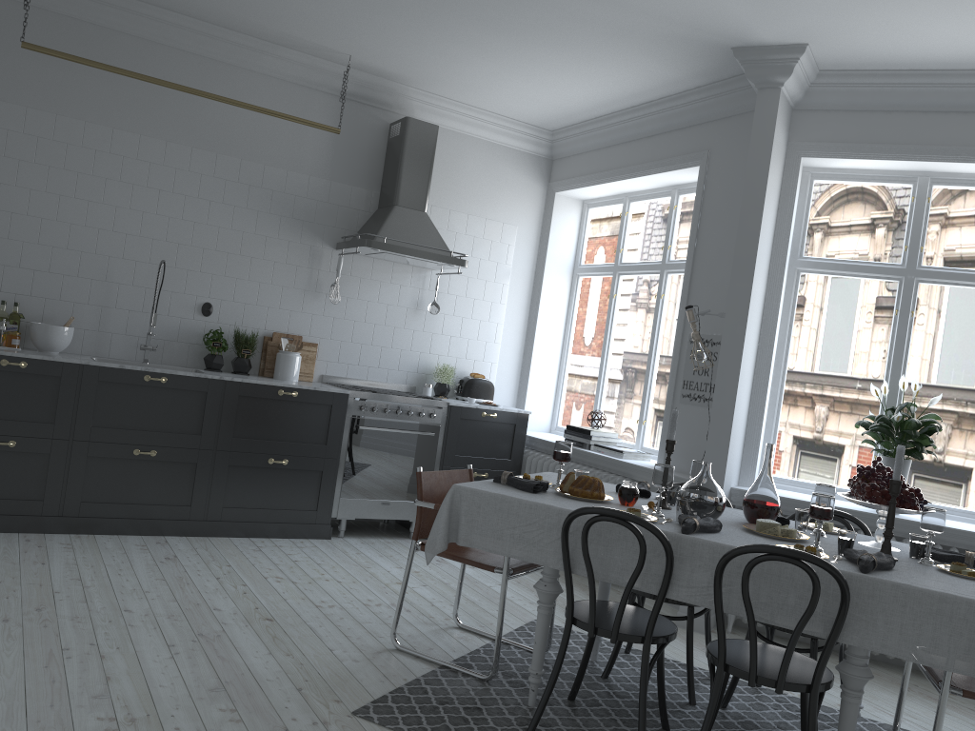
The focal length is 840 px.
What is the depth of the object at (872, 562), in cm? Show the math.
Edge pixels: (843, 556), (895, 561)
Real size: about 18.2 cm
Apparent size = sqrt((895 - 843)^2 + (561 - 556)^2) = 52 px
Distance = focal length * real size / apparent size = 840 * 18.2 / 52 = 294.0 cm
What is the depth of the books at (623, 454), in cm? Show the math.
Edge pixels: (594, 450), (651, 458)
Real size: about 40.8 cm
Apparent size = sqrt((651 - 594)^2 + (458 - 450)^2) = 58 px
Distance = focal length * real size / apparent size = 840 * 40.8 / 58 = 590.9 cm
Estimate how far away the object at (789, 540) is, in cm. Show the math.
Edge pixels: (741, 526), (810, 538)
Real size: about 28.0 cm
Apparent size = sqrt((810 - 741)^2 + (538 - 526)^2) = 70 px
Distance = focal length * real size / apparent size = 840 * 28.0 / 70 = 336.0 cm
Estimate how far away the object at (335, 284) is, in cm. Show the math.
Edge pixels: (340, 253), (337, 303)
Real size: about 37.6 cm
Apparent size = sqrt((340 - 337)^2 + (303 - 253)^2) = 50 px
Distance = focal length * real size / apparent size = 840 * 37.6 / 50 = 631.7 cm
